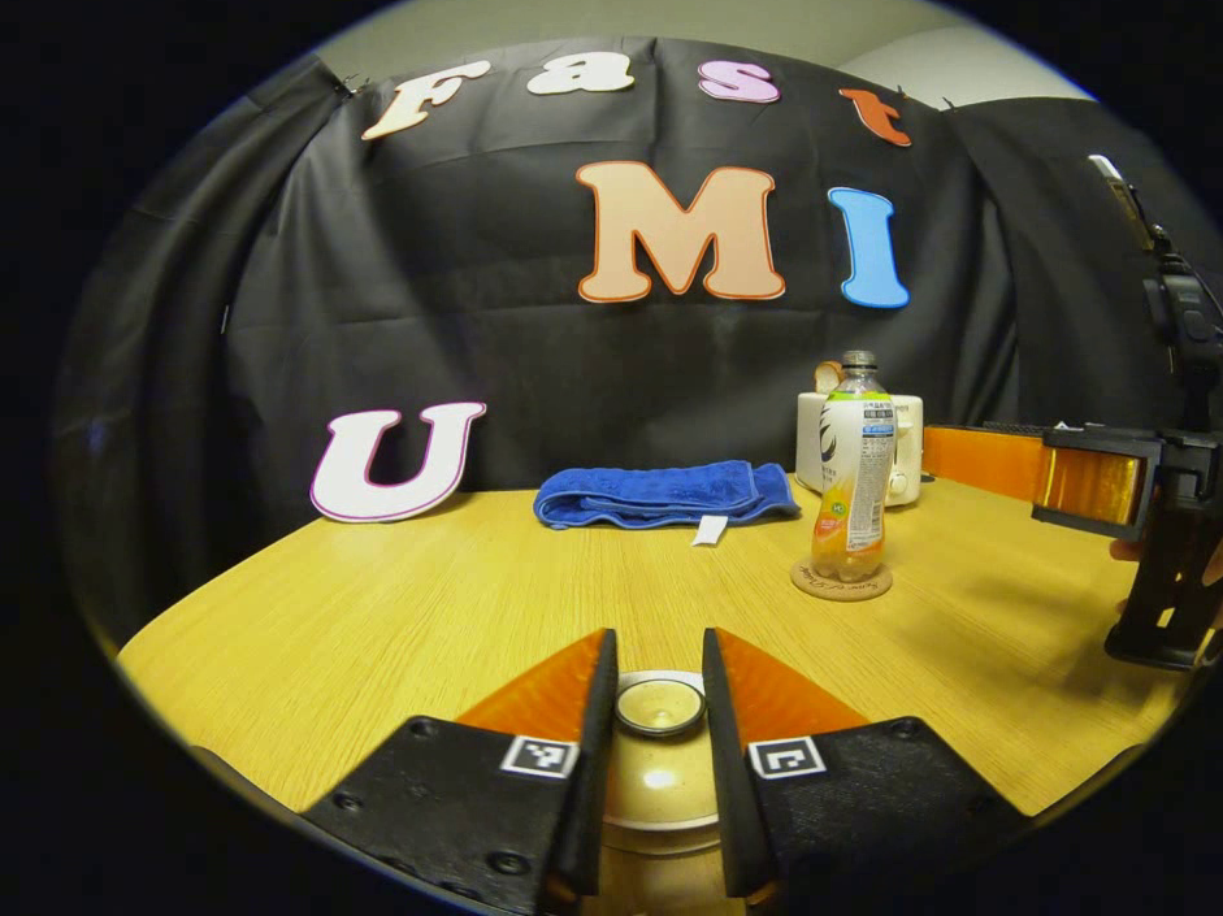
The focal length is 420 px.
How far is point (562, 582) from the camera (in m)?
0.330
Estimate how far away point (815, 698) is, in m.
0.088
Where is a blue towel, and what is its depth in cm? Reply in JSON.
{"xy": [672, 495], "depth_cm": 50.8}
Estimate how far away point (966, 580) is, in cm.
26.8
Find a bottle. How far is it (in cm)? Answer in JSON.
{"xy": [857, 413], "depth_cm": 25.8}
